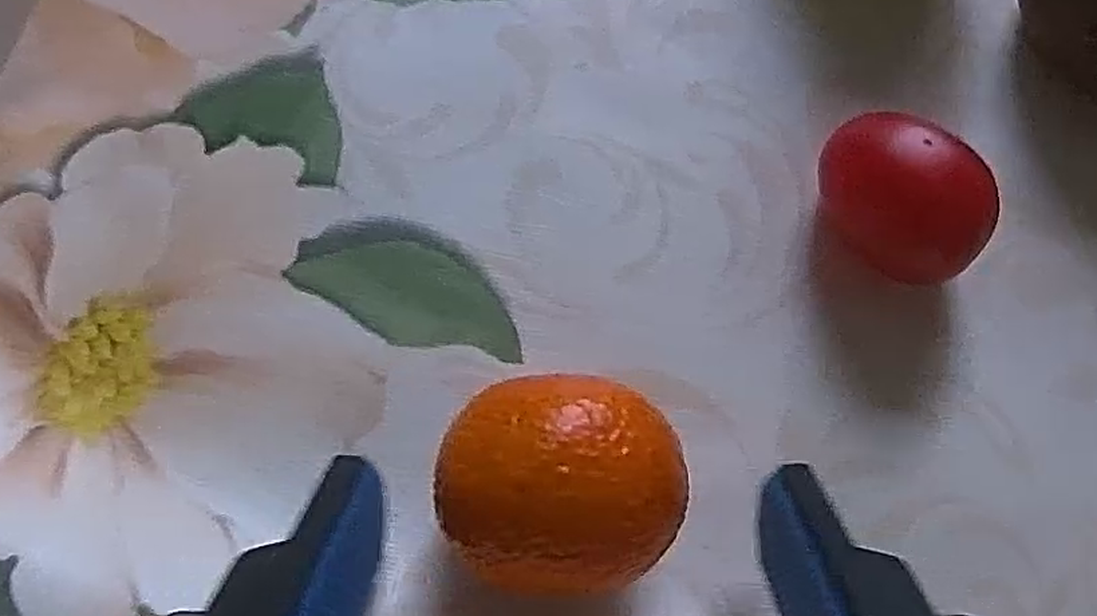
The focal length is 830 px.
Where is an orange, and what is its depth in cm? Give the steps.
Location: (561, 489)
Edges: (434, 484), (687, 484)
Span in pixels = 687 − 434 = 253 px
True span ≈ 3.4 cm
Distance = focal length × true span / span in pixels = 830 × 3.4 / 253 = 11.2 cm
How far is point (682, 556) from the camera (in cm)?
12.9
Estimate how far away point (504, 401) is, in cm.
11.1
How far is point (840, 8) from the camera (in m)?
0.176
